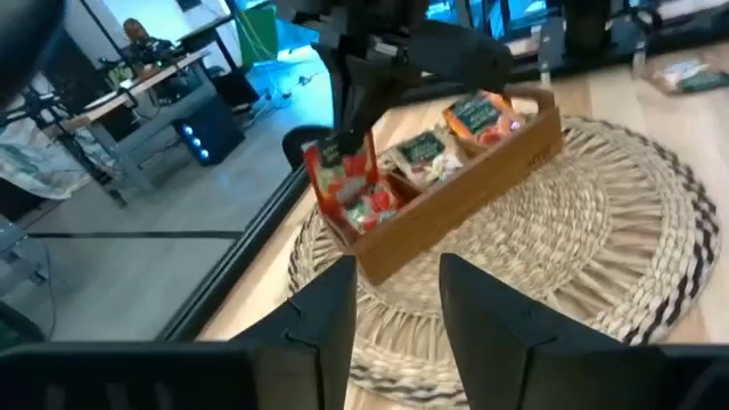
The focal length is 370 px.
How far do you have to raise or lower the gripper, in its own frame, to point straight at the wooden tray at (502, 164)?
2.4cm down

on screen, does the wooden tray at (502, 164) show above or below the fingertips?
above

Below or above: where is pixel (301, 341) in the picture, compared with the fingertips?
below

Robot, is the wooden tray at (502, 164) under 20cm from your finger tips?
no

